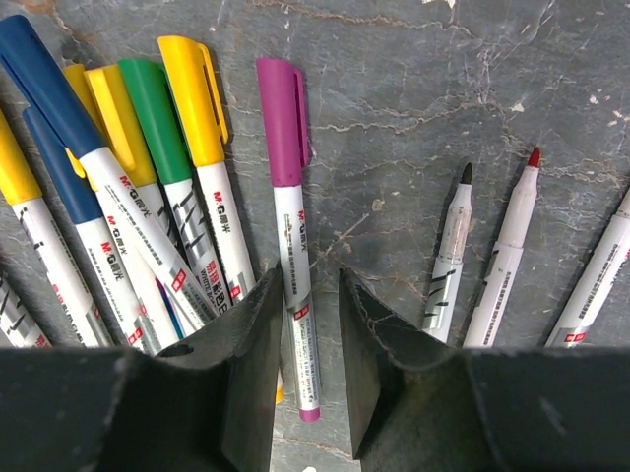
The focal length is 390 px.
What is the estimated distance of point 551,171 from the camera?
0.460 ft

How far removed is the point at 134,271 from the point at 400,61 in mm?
121

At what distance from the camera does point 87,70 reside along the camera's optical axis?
0.431 feet

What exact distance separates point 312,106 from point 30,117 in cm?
9.4

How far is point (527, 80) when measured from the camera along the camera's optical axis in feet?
0.43

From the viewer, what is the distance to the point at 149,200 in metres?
0.13

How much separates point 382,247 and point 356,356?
6.4cm

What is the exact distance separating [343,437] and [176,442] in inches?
5.86

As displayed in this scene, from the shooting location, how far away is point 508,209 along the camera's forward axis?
139 millimetres

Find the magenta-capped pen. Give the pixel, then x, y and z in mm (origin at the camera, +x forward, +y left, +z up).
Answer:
(286, 127), at (127, 9, 36)

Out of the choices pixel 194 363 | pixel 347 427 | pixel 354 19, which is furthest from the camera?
pixel 347 427

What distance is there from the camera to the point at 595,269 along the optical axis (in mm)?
142

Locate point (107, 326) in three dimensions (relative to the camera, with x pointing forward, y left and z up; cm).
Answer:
(15.8, 8.6, -3.7)

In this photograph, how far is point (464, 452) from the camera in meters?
0.04

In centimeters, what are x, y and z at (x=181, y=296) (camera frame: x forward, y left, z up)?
(13.2, 4.6, -2.0)

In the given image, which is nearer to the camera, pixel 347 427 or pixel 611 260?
pixel 611 260

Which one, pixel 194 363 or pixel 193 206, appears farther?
pixel 193 206

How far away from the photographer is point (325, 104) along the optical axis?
0.441ft
